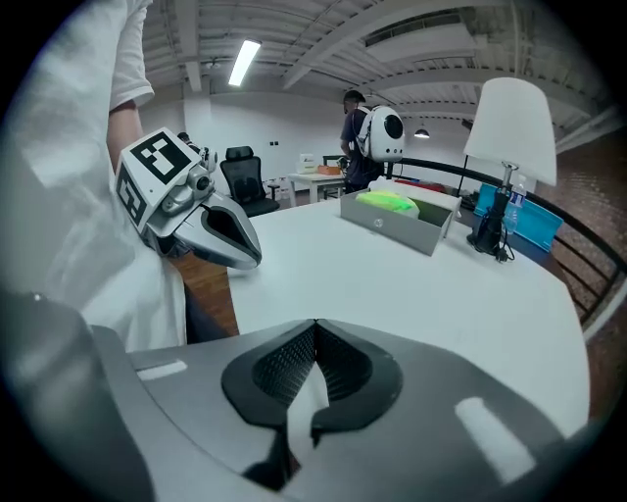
Q: please estimate depth for the point at (x=351, y=309)
Measure in centimetres.
A: 16.4
Q: please estimate depth for the point at (x=201, y=223)
Measure in centimetres.
A: 14.1
Q: please estimate depth for the point at (x=262, y=323)
Measure in centimetres.
A: 15.2
Q: please estimate depth for the point at (x=296, y=158)
Measure in centimetres.
A: 342.6
Q: please estimate depth for the point at (x=398, y=241)
Measure in centimetres.
A: 27.7
Q: please estimate depth for the point at (x=304, y=121)
Measure in centimetres.
A: 313.4
